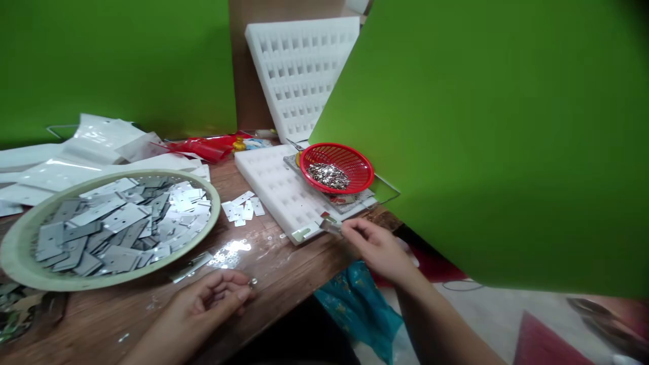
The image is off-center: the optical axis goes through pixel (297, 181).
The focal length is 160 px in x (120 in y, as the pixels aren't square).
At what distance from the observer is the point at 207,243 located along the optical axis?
1.028ft

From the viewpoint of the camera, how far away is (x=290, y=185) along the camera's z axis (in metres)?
0.394

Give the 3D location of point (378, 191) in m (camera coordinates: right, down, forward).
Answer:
(0.201, 0.034, 0.398)

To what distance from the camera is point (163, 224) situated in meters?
0.257

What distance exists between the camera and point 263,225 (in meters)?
0.365

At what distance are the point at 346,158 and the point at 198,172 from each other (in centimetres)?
37.4

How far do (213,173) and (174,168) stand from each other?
0.089 m

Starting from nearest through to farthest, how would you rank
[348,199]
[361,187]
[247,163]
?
1. [361,187]
2. [348,199]
3. [247,163]

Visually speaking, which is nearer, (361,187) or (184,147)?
(361,187)

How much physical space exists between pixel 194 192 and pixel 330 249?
0.325m

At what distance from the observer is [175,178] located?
12.91 inches

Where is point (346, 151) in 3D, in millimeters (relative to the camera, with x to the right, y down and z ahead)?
(120, -98, 392)

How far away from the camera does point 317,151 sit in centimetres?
39.6

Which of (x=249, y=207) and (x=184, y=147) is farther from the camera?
(x=184, y=147)

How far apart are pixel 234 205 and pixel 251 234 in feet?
0.325

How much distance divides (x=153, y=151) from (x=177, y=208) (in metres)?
0.264

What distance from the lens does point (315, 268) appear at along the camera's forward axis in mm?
318

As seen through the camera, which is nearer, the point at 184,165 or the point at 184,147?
the point at 184,165

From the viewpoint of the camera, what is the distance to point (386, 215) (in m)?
0.465

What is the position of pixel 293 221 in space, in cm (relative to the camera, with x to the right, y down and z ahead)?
(-0.7, 10.9, 32.3)

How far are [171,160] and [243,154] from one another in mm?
165

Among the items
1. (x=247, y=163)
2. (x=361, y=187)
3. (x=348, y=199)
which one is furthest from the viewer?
(x=247, y=163)

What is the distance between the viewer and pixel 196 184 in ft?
1.054
